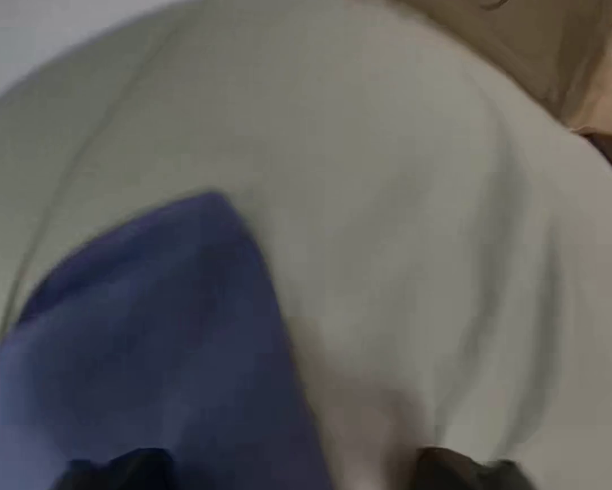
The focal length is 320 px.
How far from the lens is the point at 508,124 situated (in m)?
0.161

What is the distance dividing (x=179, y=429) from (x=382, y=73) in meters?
0.220

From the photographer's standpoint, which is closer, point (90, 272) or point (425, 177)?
point (90, 272)

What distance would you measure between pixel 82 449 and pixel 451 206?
6.97 inches

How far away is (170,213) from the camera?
0.127 meters

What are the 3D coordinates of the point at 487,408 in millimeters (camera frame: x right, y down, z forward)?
(62, 51, 86)

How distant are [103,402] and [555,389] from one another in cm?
16.8

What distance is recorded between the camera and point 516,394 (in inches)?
3.42

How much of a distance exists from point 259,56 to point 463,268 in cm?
19.9

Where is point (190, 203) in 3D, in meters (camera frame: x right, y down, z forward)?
(-0.048, -0.019, 0.130)

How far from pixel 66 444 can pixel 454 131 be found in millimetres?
228

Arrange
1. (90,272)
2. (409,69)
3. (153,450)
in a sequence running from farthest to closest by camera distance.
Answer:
(409,69) → (90,272) → (153,450)

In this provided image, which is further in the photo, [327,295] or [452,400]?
[327,295]

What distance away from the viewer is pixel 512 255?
115 mm

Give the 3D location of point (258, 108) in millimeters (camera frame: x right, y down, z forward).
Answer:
(-25, -78, 173)

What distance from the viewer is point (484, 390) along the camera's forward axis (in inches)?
3.50

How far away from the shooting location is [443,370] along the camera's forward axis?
0.094 m

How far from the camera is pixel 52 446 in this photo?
0.263ft

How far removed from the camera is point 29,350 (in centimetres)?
9.7

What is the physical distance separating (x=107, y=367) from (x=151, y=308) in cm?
2.9

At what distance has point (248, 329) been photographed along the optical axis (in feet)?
0.346

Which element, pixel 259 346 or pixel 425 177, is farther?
pixel 425 177

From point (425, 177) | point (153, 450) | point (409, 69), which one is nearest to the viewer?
point (153, 450)
